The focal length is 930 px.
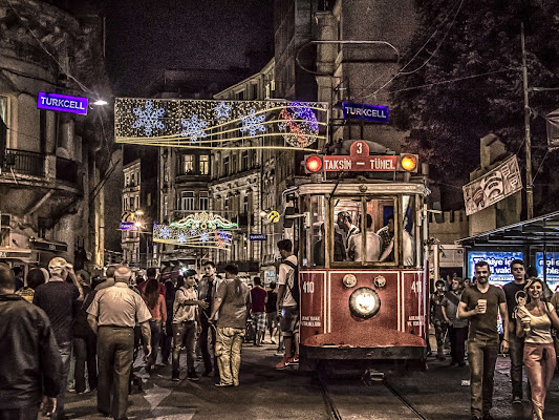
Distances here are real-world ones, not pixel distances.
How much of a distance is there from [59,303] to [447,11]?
2471 cm

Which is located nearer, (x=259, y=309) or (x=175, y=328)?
(x=175, y=328)

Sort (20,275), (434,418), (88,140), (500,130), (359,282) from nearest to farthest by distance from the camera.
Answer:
(434,418)
(359,282)
(20,275)
(500,130)
(88,140)

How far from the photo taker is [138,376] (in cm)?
1579

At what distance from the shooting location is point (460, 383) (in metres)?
15.4

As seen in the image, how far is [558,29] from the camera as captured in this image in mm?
28329

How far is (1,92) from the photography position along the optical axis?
30088mm

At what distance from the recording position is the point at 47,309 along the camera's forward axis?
11.3 meters

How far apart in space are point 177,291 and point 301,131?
1358 centimetres

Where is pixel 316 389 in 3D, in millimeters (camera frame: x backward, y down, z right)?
(-14689, 2827, 580)

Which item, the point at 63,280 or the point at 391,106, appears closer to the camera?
the point at 63,280

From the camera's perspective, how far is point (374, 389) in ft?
48.3

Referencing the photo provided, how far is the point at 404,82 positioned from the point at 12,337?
31791 millimetres

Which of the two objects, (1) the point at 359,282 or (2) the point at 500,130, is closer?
(1) the point at 359,282

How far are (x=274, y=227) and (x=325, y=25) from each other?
64.0 ft

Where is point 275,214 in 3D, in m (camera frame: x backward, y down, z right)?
(-43.63, 0.22, -0.20)

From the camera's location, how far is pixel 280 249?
51.6 ft

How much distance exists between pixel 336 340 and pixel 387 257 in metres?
1.50

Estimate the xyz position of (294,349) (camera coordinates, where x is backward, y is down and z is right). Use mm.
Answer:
(-15397, 2302, 243)

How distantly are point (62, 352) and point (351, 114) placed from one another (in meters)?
16.2

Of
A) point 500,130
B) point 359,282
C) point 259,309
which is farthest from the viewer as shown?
point 500,130

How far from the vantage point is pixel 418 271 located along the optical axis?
14.3 m

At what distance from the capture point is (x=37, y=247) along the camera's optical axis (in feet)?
107
